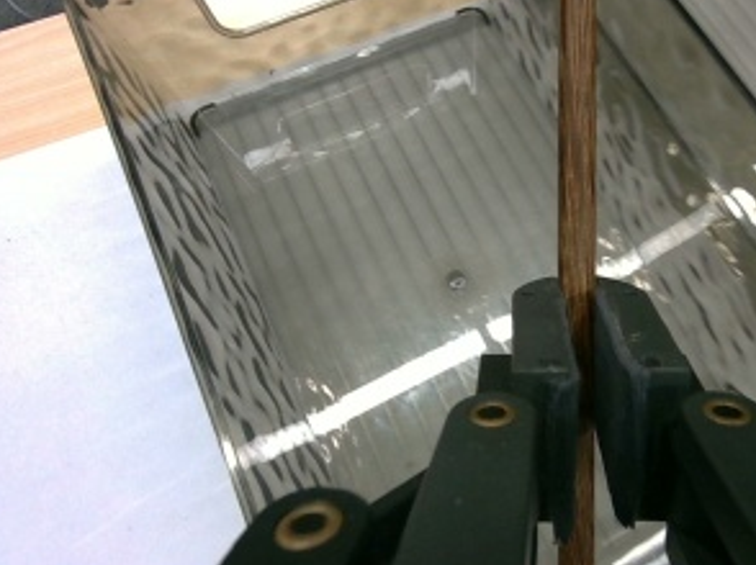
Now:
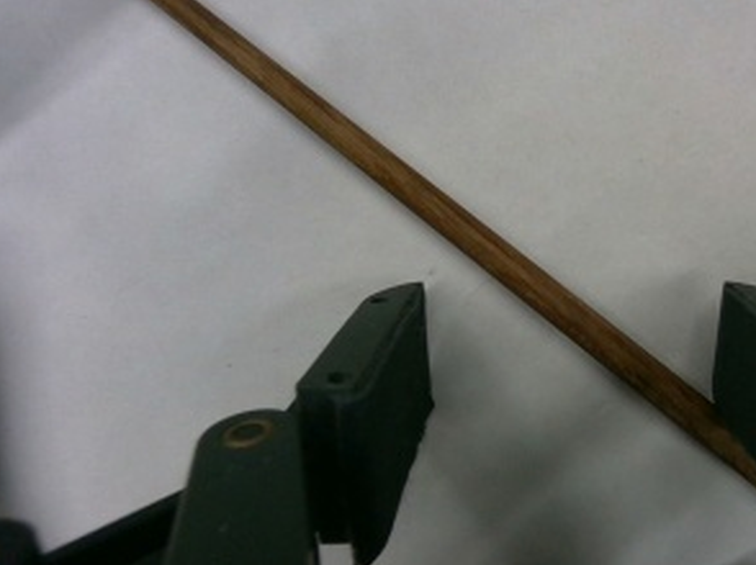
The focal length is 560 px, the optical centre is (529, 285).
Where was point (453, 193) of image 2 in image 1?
out of view
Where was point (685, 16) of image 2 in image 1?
out of view
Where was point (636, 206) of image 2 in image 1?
out of view
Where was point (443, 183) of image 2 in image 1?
out of view
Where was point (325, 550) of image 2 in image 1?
on the gripper
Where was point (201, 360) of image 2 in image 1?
out of view
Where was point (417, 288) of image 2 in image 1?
on the gripper
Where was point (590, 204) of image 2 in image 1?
out of view
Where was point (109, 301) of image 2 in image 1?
out of view
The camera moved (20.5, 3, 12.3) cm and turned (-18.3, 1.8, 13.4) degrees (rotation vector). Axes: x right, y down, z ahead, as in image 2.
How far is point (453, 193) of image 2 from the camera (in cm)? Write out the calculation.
Match in image 1: out of view, so can't triangulate
Depth ~ 10.8 cm
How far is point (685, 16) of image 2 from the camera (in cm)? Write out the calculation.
Match in image 1: out of view, so can't triangulate
Depth ~ 11.1 cm
